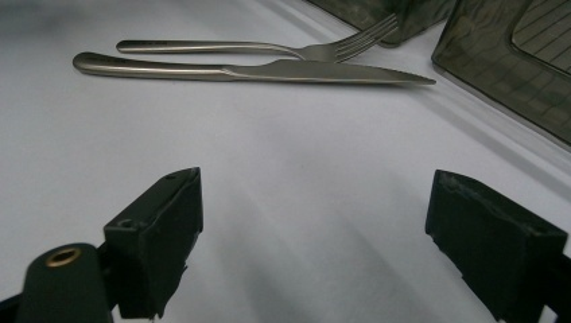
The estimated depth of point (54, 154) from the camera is 15 cm.
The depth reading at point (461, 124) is 16 cm.
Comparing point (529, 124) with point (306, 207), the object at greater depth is point (529, 124).
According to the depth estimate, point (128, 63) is 19 cm from the camera.
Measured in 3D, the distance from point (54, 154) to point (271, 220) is 12 cm.
